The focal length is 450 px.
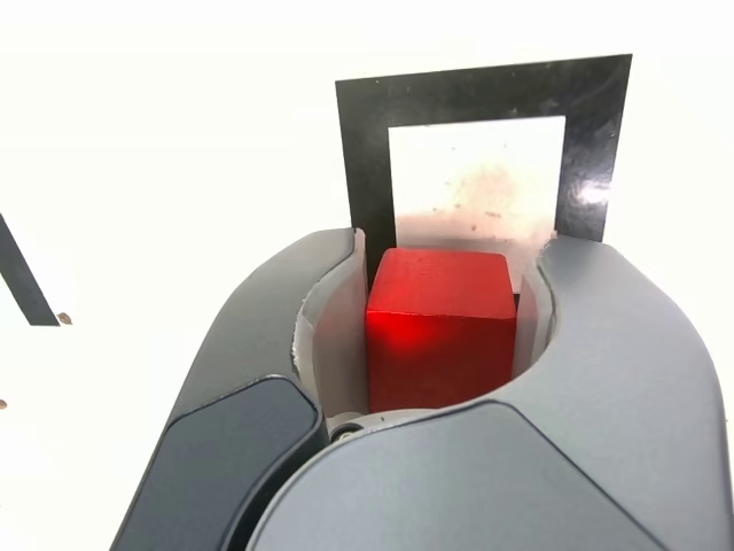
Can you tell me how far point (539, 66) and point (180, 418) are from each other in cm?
14.6

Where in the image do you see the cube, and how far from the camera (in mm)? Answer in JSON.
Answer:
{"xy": [439, 326], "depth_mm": 117}

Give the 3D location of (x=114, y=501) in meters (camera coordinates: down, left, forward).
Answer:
(0.162, 0.180, 0.320)

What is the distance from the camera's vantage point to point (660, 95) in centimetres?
14.4

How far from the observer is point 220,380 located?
76 mm

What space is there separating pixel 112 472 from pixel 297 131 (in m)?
0.27

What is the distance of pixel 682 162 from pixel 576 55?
5.3cm

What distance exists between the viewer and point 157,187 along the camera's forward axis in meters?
0.19

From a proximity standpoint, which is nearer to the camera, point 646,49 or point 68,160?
point 646,49

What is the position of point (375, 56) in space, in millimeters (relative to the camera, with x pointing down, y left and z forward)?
(-75, -4, 152)

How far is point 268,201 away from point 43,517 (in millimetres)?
346

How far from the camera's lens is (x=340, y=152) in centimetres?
17.0

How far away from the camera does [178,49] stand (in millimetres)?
162

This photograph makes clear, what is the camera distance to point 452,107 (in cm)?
15.6

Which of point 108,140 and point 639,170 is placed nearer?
point 639,170

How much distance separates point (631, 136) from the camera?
0.15 meters

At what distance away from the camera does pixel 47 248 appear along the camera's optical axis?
217mm

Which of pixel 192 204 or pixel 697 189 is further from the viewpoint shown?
pixel 192 204
